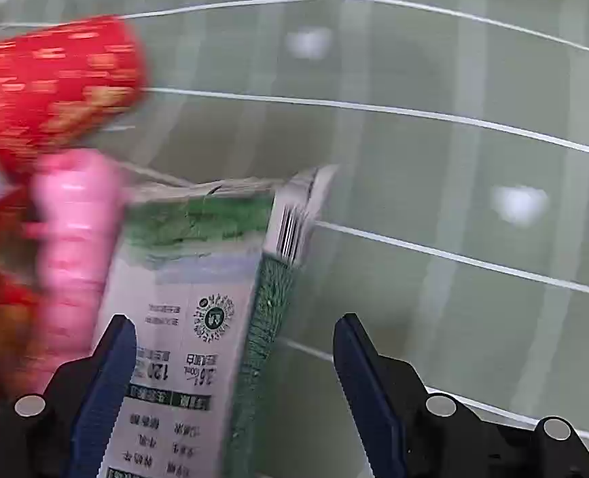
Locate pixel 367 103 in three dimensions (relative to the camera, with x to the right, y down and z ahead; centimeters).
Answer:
(3.2, -5.6, 16.8)

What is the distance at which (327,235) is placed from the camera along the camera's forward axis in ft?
0.568

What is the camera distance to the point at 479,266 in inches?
5.97

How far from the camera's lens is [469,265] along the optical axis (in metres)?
0.153

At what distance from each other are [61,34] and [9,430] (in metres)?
0.178

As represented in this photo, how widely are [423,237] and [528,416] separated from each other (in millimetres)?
84

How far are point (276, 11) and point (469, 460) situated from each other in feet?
0.636

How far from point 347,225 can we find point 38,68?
0.158 meters

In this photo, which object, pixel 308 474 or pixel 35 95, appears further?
pixel 35 95

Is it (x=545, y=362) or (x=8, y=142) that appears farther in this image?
(x=8, y=142)

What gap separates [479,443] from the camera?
7.0cm

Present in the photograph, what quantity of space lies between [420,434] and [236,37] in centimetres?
19.3

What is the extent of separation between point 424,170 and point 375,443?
4.33 inches

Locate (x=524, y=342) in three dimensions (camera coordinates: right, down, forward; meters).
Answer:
(0.089, 0.039, 0.140)

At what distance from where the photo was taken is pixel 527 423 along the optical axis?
133 mm

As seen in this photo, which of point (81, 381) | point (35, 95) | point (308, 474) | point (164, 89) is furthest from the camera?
point (164, 89)

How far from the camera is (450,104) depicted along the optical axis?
0.151 meters

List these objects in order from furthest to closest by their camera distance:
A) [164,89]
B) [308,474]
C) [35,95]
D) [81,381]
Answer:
[164,89] > [35,95] > [308,474] > [81,381]

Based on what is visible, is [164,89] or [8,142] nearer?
[8,142]

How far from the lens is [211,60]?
20.4 cm

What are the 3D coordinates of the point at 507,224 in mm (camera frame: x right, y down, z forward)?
(82, -5, 147)

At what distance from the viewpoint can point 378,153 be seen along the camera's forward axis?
6.61 inches

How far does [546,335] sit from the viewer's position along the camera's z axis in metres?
0.136
